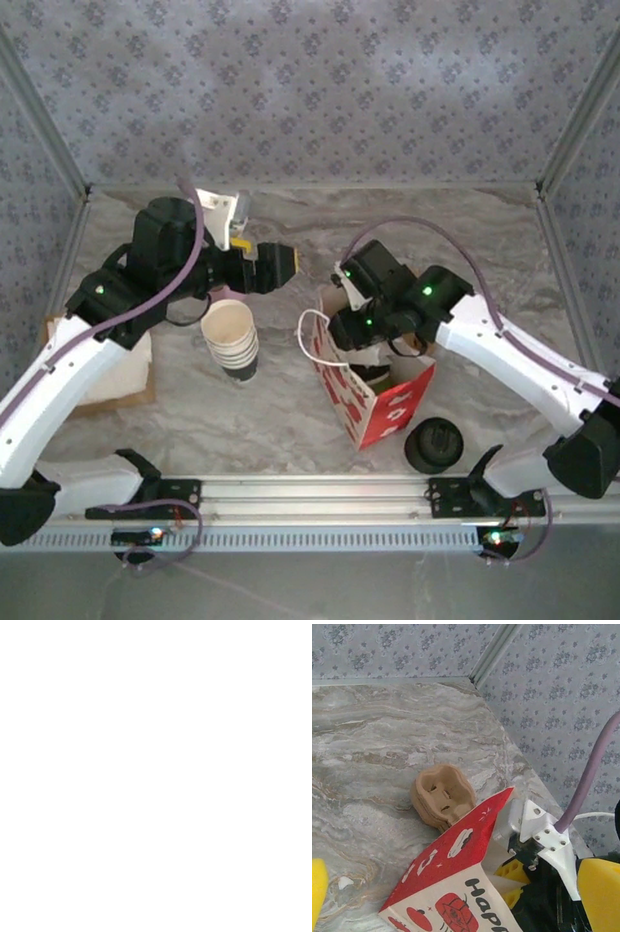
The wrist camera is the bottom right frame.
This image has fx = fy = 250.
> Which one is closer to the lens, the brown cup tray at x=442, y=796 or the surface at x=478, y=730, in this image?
the brown cup tray at x=442, y=796
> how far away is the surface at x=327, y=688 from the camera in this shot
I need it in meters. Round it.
0.54 meters
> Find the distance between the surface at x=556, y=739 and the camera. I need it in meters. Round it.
0.78 meters
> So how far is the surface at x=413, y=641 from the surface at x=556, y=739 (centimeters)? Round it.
49 centimeters
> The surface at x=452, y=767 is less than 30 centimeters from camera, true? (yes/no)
no
